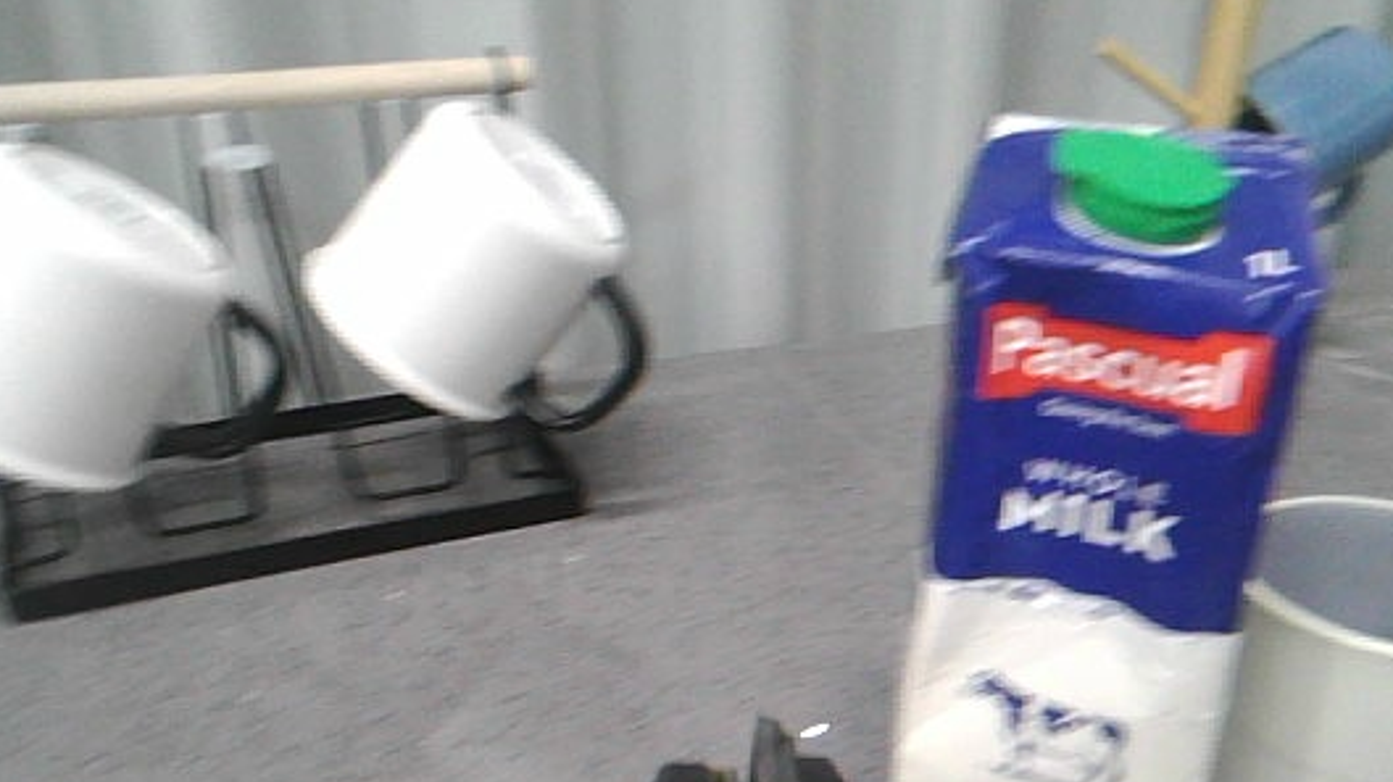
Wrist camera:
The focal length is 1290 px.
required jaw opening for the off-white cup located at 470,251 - 0.083 metres
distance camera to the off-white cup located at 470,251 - 0.451 metres
